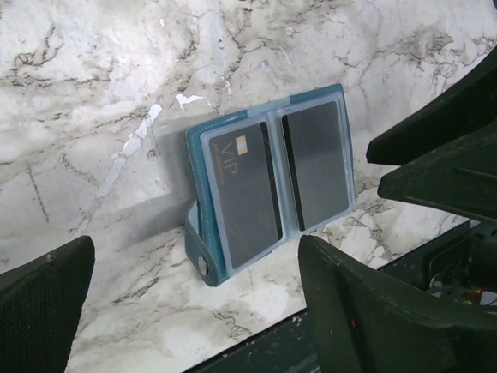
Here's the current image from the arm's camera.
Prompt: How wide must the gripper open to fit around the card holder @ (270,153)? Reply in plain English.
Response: The card holder @ (270,153) has a width of 3.9 inches.

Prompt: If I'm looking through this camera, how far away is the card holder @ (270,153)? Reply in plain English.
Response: The estimated depth of the card holder @ (270,153) from the camera is 9.9 inches.

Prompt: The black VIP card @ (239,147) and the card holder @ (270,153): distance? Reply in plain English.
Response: The segment joining the black VIP card @ (239,147) and the card holder @ (270,153) has a length of 1.2 inches.

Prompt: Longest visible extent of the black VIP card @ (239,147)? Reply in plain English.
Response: Based on the photo, the length of the black VIP card @ (239,147) is estimated at 3.3 inches.

